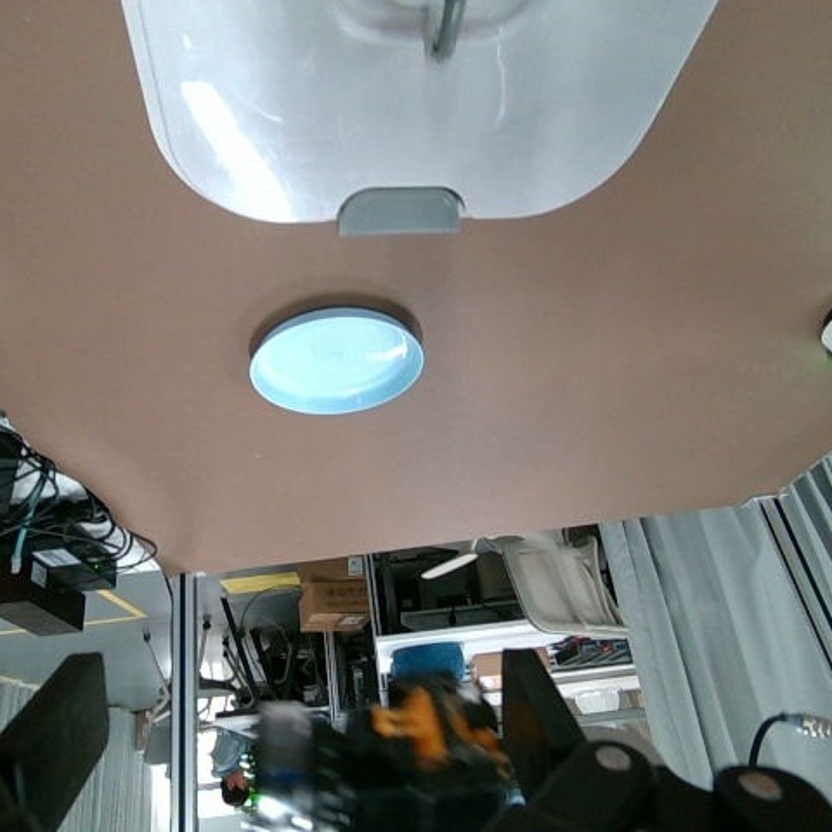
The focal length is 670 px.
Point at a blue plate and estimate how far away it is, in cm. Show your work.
Pixel: (337, 361)
Opposite edges: (252, 361), (423, 361)
Span in pixels = 423 - 252 = 171 px
Real span ≈ 18.2 cm
Distance = focal length * real span / span in pixels = 670 * 18.2 / 171 = 71.3 cm
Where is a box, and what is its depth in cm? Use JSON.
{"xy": [311, 122], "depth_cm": 29.6}
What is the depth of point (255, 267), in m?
0.589
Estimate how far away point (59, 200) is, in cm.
50.1
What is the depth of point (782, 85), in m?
0.486
